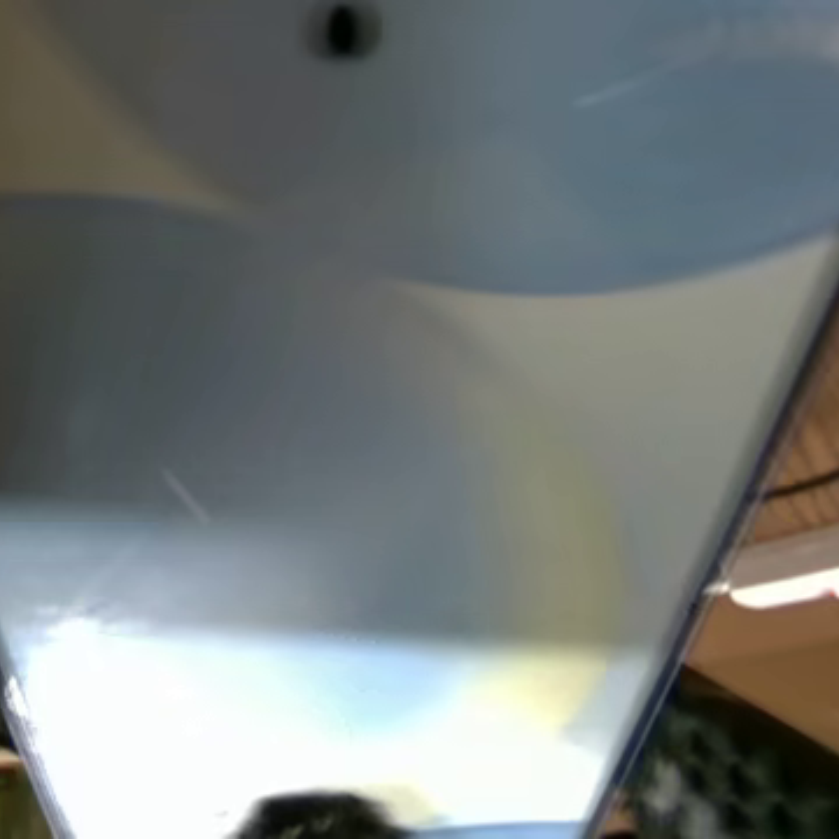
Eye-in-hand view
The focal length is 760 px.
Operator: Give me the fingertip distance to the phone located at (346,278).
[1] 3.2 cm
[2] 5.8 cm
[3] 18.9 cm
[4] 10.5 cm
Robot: 2
